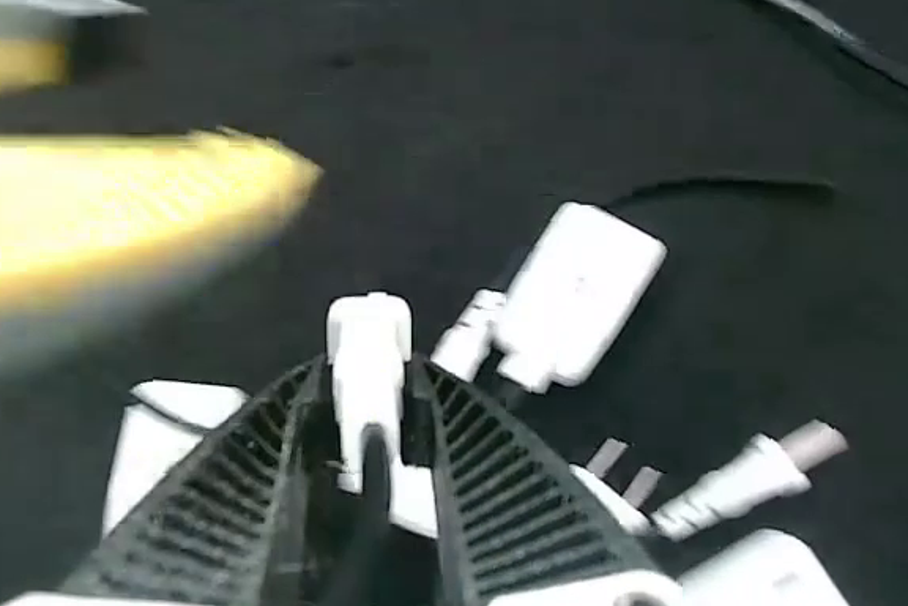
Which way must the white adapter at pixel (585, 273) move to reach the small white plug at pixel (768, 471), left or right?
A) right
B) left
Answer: A
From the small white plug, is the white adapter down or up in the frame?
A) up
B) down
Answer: A
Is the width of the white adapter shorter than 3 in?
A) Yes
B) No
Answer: A
